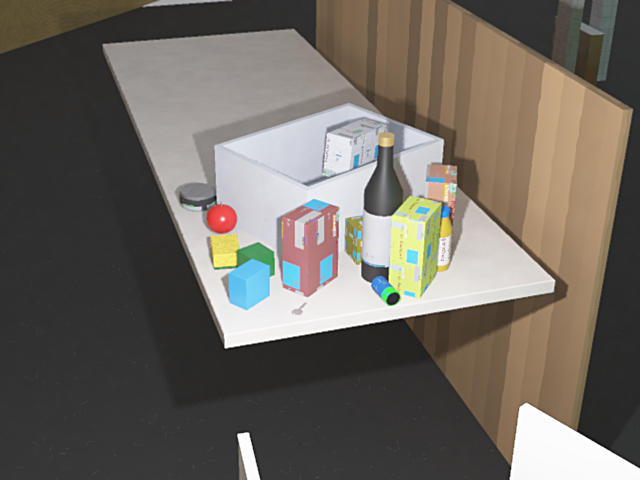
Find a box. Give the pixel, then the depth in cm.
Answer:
(310, 247), 182.6 cm

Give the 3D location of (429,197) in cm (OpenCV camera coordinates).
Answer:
(22.2, -8.6, 197.3)

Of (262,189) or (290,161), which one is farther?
(290,161)

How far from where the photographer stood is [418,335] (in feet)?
9.675

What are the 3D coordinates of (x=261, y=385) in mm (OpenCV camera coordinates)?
(-164, 409, 2739)

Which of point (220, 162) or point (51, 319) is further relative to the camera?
point (51, 319)

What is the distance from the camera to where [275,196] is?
1984 mm

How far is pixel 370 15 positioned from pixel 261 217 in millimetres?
1154

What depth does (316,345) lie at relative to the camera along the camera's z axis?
291.5 centimetres

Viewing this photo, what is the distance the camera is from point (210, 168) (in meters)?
2.399

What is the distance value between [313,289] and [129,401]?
100.0 cm

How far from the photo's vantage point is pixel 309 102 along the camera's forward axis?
2815 millimetres

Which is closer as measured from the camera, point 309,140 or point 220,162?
point 220,162

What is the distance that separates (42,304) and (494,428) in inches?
58.33

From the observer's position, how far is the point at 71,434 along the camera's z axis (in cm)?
254.4

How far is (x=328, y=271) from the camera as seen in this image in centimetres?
190.7

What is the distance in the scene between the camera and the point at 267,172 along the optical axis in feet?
6.490

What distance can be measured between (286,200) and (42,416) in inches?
42.76

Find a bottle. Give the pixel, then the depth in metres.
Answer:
(380, 212), 1.845 metres
